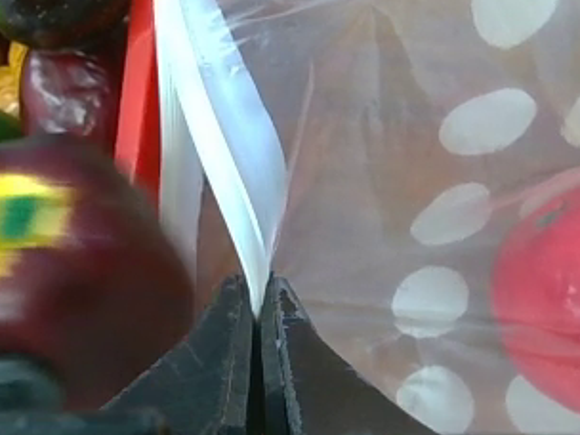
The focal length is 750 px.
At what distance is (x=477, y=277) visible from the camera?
0.301 m

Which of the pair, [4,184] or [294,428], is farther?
[4,184]

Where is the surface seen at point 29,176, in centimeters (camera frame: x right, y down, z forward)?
(-5.3, -0.8, 15.1)

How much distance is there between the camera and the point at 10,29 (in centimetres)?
28.6

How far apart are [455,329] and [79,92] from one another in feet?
0.600

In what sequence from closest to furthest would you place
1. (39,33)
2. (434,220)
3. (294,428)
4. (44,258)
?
(294,428) → (44,258) → (39,33) → (434,220)

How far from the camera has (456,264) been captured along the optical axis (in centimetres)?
30.6

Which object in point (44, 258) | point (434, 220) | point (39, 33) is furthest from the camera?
point (434, 220)

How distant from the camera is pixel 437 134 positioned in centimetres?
31.3

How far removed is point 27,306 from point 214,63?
2.46 inches

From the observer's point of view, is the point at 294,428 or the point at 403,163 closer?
the point at 294,428

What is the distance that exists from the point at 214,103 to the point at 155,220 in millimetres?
30

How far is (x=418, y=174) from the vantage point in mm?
314

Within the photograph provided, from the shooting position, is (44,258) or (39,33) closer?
(44,258)

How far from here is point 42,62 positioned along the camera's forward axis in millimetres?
312

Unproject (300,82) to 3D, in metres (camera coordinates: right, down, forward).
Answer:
(0.004, -0.058, 0.323)

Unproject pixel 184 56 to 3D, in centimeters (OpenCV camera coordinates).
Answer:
(-2.2, -3.4, 15.5)

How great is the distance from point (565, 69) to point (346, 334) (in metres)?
0.136

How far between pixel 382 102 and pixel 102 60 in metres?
0.120

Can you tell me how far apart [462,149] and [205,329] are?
217 mm

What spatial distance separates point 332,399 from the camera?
0.088 m

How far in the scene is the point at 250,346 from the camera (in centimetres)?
10.9

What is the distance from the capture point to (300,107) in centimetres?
32.1
